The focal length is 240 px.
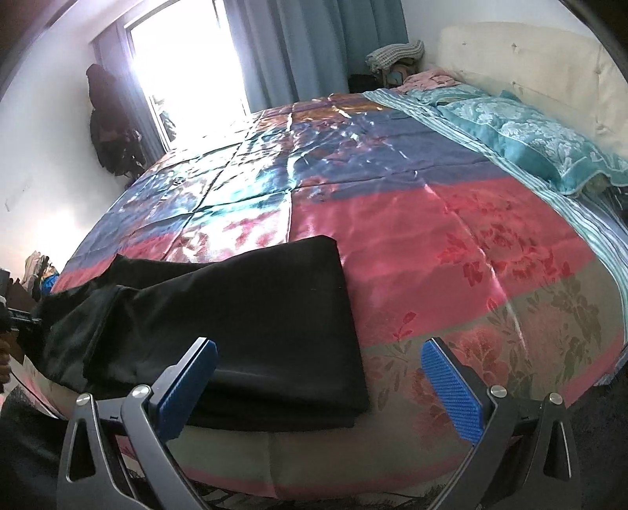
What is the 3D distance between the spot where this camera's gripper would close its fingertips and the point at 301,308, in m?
0.081

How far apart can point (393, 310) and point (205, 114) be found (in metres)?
3.174

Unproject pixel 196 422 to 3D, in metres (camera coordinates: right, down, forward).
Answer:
(-0.101, 0.134, 0.153)

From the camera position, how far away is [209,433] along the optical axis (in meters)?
0.148

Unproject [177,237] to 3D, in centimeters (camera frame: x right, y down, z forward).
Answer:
(-24.3, -4.9, 37.0)

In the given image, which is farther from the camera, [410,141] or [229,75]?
[229,75]

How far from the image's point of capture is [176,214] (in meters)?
0.442

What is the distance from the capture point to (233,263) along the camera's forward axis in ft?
0.798

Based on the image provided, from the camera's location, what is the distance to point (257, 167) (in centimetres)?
52.8

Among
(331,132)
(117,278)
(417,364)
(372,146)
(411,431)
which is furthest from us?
(331,132)

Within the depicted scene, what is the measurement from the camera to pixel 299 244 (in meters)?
0.253

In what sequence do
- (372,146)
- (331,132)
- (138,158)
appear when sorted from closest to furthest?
1. (372,146)
2. (331,132)
3. (138,158)

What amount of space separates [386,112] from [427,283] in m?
0.828

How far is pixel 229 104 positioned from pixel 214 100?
0.219 metres

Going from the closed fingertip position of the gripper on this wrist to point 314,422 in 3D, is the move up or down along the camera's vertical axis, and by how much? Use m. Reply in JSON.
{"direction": "down", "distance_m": 0.076}

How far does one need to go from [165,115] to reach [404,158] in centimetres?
318.5

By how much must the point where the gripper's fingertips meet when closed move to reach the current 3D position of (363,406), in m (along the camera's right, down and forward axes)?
(0.034, 0.065, 0.019)

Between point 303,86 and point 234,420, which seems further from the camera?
point 303,86

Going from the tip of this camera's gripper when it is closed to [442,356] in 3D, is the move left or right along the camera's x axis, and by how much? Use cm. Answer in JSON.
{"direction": "right", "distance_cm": 5.4}

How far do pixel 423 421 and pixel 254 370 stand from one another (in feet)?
0.448

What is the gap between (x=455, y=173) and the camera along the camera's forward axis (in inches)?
14.31

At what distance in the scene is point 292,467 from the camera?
125 mm

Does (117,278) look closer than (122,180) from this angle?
Yes

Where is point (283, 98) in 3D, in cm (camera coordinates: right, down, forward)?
(-30.3, -162.2, 190.7)

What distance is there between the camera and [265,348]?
18.8 centimetres

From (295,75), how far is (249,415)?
2.478 m

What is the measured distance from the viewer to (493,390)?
5.7 cm
